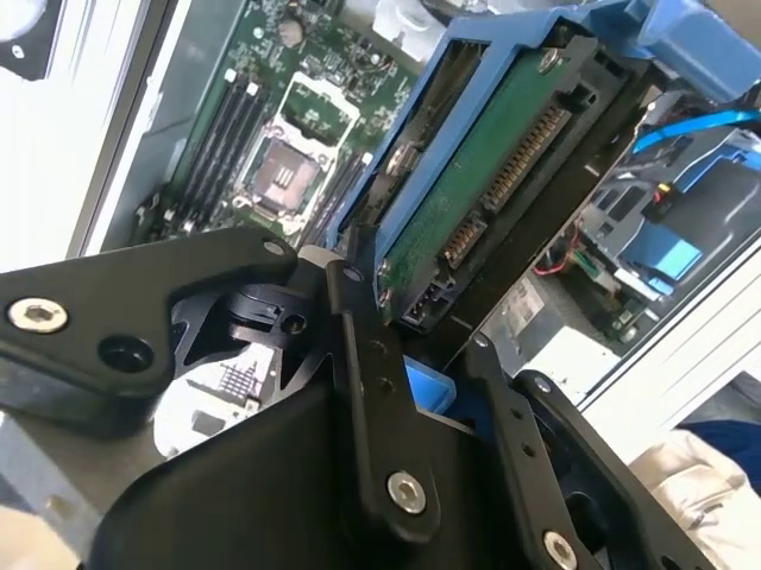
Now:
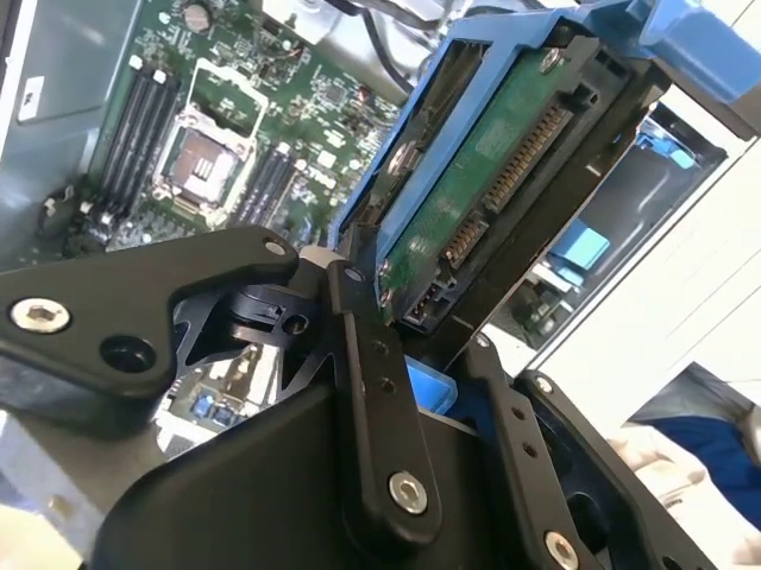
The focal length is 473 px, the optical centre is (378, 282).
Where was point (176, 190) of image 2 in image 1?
[256, 198]
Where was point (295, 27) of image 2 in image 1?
[402, 45]
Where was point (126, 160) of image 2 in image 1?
[210, 169]
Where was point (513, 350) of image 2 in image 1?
[597, 357]
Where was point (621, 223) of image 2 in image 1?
[709, 235]
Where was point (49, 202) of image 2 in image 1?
[140, 210]
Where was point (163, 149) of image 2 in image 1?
[247, 158]
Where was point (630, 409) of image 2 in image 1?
[683, 415]
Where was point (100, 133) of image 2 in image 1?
[187, 143]
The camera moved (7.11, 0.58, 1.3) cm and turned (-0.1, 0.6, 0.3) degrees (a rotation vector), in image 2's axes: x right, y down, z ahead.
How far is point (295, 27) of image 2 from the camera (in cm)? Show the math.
Match in image 1: (402, 45)
Lens distortion: small
Corrected for the turn = (402, 45) rotated by (0.1, -0.6, -0.3) degrees = (396, 44)
Parallax in x = 396 − 295 = 101 px
Pixels from centre = 396 − 378 = 18 px
Depth = (focal length × move right − pixels from centre × move ahead) / parallax = (473 × 7.11 − 18 × 1.3) / 101 = (3363.03 − 23.4) / 101 = 3339.63 / 101 = 33.1 cm
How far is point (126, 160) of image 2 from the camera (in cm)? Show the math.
Match in image 1: (210, 169)
Lens distortion: small
Corrected for the turn = (210, 169) rotated by (0.1, -0.6, -0.3) degrees = (204, 169)
Parallax in x = 204 − 126 = 78 px
Pixels from centre = 204 − 378 = -174 px
Depth = (focal length × move right − pixels from centre × move ahead) / parallax = (473 × 7.11 − (-174) × 1.3) / 78 = (3363.03 − (-226.2)) / 78 = 3589.23 / 78 = 46.0 cm
